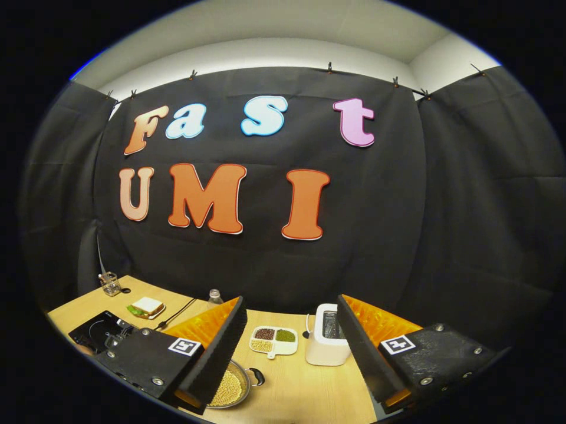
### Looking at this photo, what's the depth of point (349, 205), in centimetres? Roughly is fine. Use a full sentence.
Point (349, 205) sits 68 cm from the camera.

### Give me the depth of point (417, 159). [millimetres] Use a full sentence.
Point (417, 159) lies at roughly 658 mm from the camera.

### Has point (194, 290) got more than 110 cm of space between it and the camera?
No

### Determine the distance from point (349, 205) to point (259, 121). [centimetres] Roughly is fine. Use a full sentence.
As the crow flies, point (349, 205) to point (259, 121) is 50 cm.

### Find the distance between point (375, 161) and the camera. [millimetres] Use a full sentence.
Point (375, 161) appears at a camera distance of 669 mm.

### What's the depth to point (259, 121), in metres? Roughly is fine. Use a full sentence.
From where the picture was taken, point (259, 121) is about 0.67 m away.

